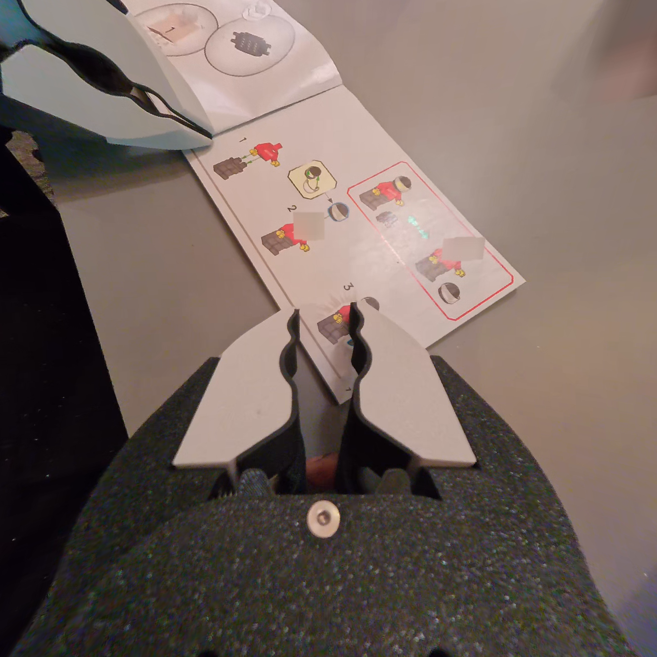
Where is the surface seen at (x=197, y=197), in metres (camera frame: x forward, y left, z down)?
(0.173, 0.082, -0.082)

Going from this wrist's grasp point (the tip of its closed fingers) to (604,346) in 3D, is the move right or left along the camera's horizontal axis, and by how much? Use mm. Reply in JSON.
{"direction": "right", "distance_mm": 154}

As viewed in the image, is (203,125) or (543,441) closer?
(543,441)

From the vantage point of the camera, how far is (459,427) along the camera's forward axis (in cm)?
7.0

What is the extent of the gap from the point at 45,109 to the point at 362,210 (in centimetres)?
17.3

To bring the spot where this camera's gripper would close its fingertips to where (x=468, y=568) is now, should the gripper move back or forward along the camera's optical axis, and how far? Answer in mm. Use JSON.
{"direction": "back", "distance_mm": 100}

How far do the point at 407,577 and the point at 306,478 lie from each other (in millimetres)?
93

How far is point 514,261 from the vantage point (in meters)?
0.17

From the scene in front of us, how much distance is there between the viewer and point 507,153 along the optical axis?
19.3 centimetres

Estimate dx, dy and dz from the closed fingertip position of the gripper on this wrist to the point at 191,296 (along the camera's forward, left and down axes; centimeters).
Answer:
(0.9, 7.5, -0.8)

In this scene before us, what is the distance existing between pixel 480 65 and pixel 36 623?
0.35 m

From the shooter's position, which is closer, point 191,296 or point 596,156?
point 191,296

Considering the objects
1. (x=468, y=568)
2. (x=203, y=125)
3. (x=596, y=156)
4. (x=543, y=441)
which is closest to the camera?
(x=468, y=568)

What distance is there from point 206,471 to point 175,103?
19.5 centimetres

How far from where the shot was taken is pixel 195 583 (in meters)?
0.04

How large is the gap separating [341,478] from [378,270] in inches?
4.38

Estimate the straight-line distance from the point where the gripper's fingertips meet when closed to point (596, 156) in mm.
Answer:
228

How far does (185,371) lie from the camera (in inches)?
5.53

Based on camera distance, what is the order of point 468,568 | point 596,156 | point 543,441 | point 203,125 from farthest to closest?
point 596,156 > point 203,125 > point 543,441 > point 468,568

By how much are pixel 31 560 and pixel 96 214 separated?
19.9 cm

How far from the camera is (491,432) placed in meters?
0.07

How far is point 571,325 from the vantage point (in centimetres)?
15.6

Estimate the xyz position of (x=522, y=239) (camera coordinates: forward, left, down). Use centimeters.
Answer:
(17.2, -12.1, -5.5)

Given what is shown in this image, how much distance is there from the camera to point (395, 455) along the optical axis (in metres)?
0.07

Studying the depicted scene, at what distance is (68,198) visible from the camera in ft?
0.55

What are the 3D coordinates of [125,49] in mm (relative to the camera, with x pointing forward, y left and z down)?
(140, 103, -141)

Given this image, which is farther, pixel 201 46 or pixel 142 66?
pixel 201 46
